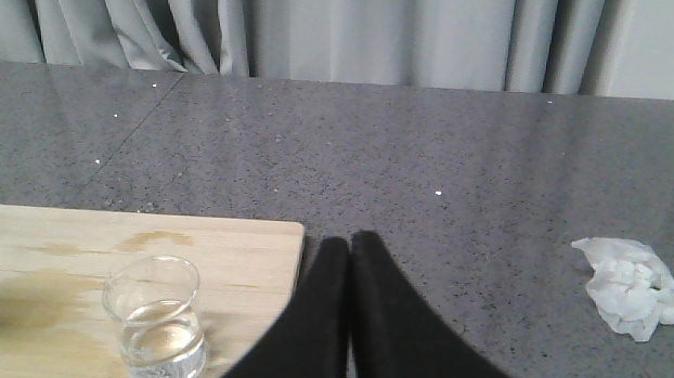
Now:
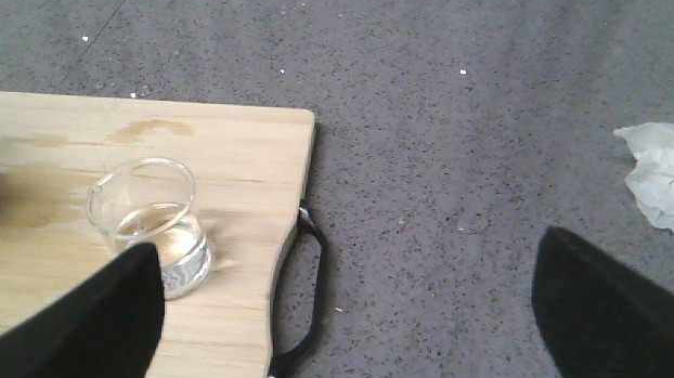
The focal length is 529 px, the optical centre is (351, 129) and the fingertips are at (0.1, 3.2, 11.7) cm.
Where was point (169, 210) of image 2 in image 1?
[173, 306]
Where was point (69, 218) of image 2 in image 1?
[75, 319]
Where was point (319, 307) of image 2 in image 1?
out of view
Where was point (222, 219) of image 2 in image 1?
[217, 320]
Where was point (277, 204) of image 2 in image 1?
[269, 307]
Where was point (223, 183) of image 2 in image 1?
[219, 288]
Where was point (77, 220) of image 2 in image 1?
[82, 321]
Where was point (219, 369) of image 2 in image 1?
out of view
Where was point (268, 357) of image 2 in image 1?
out of view
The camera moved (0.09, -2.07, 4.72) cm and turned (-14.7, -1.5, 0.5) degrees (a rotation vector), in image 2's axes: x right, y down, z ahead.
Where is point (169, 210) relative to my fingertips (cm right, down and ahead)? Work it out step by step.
Same point in image 1: (173, 306)
Lens distortion: small
Corrected for the turn = (173, 306) rotated by (14.7, 1.5, -0.5) degrees = (198, 165)
Disparity in y = 165 − 210 = -45 px
Pixels from centre = 165 − 129 = 36 px
Depth = (focal length × move down − pixels from centre × move ahead) / disparity = (529 × (-2.07) − 36 × 4.72) / (-45) = (-1095.03 − 169.92) / (-45) = -1264.95 / (-45) = 28.1 cm
Right of the camera = (x − centre x) × depth / focal length = (169 − 351) × 28.1 / 529 = -9.7 cm
Down from the camera = (y − centre y) × depth / focal length = (210 − 129) × 28.1 / 529 = 4.3 cm
From the fingertips = (right, down, depth) − fingertips = (-9.7, 4.3, 28.1) − (0.1, 3.2, 11.7) = (-9.8, 1.1, 16.4) cm
Between the fingers? no
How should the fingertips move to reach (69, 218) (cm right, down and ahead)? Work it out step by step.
Same point in image 1: (75, 319)
Lens distortion: small
Corrected for the turn = (75, 319) rotated by (14.7, 1.5, -0.5) degrees = (108, 177)
Disparity in y = 177 − 218 = -41 px
Pixels from centre = 177 − 129 = 48 px
Depth = (focal length × move down − pixels from centre × move ahead) / disparity = (529 × (-2.07) − 48 × 4.72) / (-41) = (-1095.03 − 226.56) / (-41) = -1321.59 / (-41) = 32.2 cm
Right of the camera ≈ -16.9 cm
Down from the camera ≈ 5.4 cm
From the fingertips = (right, down, depth) − fingertips = (-16.9, 5.4, 32.2) − (0.1, 3.2, 11.7) = (-17.0, 2.2, 20.5) cm
Between the fingers? no
